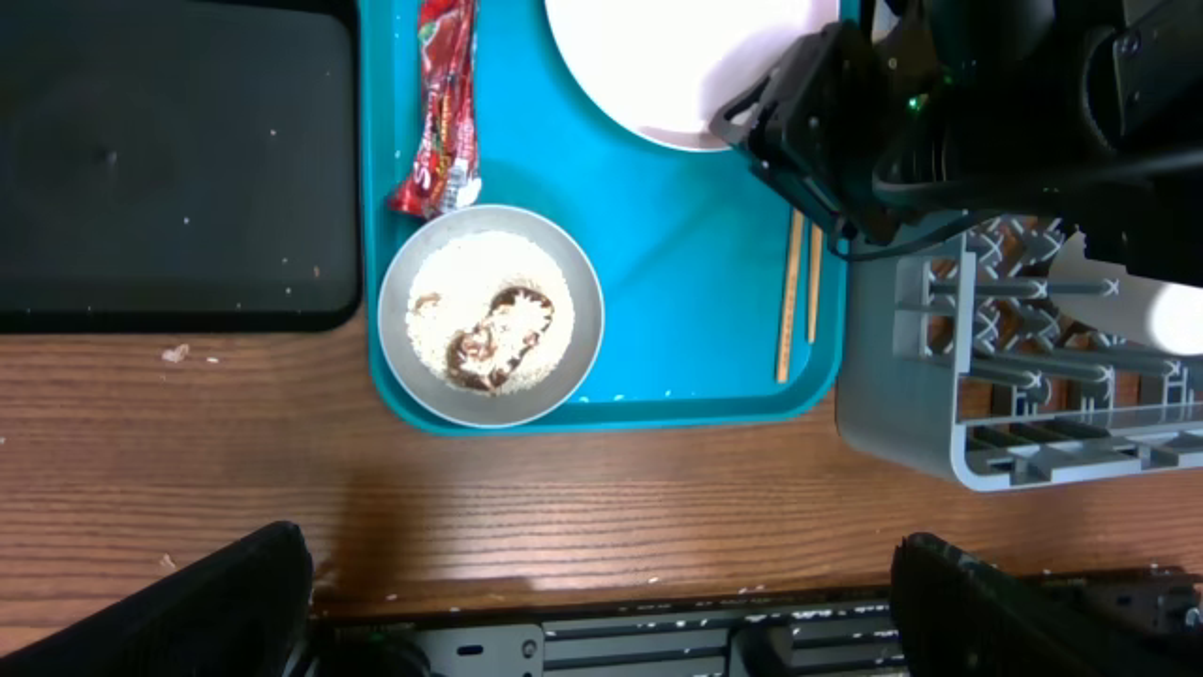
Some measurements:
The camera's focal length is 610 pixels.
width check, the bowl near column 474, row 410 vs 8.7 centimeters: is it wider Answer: yes
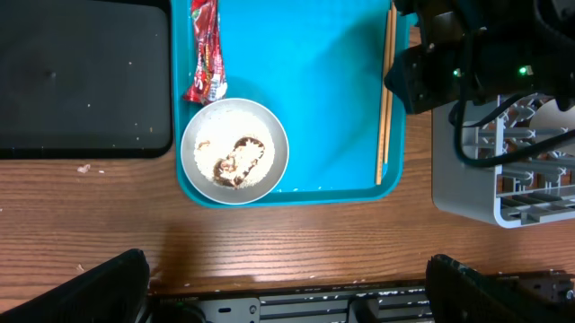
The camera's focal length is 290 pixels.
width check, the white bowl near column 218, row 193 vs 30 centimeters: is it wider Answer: no
